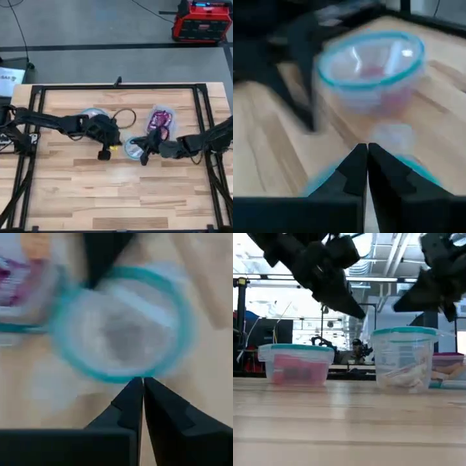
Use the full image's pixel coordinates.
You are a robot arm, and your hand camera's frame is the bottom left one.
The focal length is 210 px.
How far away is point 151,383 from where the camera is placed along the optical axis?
95 mm

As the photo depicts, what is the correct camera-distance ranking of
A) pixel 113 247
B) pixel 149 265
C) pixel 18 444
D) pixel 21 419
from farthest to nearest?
pixel 149 265 → pixel 21 419 → pixel 113 247 → pixel 18 444

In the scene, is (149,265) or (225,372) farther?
(149,265)

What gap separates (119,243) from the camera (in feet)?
0.384

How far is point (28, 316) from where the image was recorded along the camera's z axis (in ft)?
0.781

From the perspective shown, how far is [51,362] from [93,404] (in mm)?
80

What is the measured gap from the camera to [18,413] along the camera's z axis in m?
0.241

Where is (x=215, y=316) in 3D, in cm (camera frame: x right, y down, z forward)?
(13.5, -4.4, 27.9)

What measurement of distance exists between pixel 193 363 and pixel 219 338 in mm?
52

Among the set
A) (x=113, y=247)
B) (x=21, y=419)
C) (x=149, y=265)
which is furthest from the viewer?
(x=149, y=265)

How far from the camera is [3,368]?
0.273 meters

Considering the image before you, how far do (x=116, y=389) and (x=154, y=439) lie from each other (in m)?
0.161

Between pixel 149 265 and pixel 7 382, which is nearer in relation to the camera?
pixel 7 382

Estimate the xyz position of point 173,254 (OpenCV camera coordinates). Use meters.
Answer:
(0.096, -0.159, 0.350)

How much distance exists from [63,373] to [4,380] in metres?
0.074

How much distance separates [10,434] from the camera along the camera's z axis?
35 mm

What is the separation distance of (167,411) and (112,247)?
93 mm

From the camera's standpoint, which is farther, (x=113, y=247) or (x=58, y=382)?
(x=58, y=382)

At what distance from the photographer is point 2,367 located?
10.79 inches

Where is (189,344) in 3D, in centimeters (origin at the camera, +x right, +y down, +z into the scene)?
(9.2, -0.7, 26.3)

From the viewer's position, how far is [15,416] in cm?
23.9

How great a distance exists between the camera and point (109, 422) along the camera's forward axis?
0.199 feet

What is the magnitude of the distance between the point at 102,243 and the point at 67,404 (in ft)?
0.586
